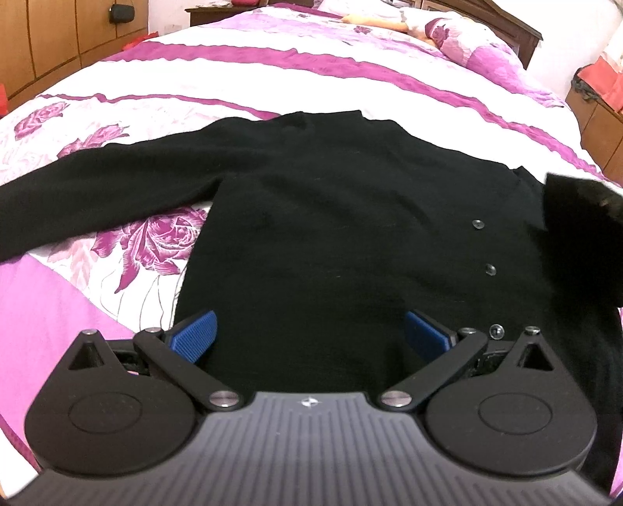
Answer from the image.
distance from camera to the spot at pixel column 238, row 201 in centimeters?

18.9 centimeters

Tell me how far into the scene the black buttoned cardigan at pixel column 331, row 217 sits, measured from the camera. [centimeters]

21.1 centimeters

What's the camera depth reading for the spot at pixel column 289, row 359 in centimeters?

14.4 centimeters

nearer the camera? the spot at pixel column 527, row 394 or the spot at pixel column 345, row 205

the spot at pixel column 527, row 394

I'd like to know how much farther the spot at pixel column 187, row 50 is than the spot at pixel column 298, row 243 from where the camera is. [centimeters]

34.7 centimeters

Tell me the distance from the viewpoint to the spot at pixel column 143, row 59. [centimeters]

48.8 centimeters

